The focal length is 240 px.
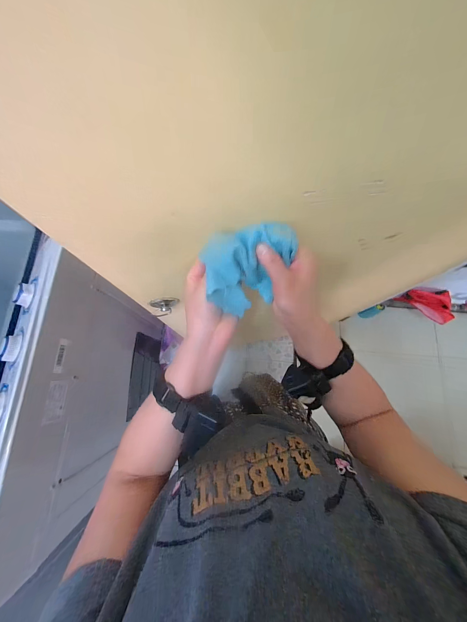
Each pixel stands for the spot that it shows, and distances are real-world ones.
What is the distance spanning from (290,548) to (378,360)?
1868 mm

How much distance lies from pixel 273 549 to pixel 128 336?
2.677 feet

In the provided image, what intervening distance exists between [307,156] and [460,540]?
2.958 ft

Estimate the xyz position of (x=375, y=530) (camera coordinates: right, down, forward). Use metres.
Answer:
(0.107, 0.165, 0.178)

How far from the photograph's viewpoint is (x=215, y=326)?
0.266 meters

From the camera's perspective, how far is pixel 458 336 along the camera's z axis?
1.492m

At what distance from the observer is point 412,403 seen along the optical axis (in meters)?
1.667

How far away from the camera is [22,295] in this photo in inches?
18.90

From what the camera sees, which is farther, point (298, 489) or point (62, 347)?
point (62, 347)

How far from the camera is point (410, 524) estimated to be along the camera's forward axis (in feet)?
0.580

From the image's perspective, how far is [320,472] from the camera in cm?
22.4

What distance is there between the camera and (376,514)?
18.6 centimetres

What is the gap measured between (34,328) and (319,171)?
34.67 inches

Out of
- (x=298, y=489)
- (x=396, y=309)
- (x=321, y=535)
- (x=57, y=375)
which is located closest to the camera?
(x=321, y=535)

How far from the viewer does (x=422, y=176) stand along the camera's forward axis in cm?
70.9

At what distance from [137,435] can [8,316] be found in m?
0.448

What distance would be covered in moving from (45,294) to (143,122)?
0.420 m

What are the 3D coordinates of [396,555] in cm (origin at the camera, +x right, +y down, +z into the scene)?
(11.2, 16.8, 16.3)

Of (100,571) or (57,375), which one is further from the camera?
(57,375)

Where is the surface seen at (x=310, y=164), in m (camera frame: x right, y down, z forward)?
(0.252, -0.478, 0.771)

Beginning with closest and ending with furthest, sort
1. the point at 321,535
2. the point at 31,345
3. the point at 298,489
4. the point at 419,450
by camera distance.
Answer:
the point at 321,535 < the point at 298,489 < the point at 419,450 < the point at 31,345

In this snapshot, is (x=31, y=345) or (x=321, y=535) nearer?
(x=321, y=535)

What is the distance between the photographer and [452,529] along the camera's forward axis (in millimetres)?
170
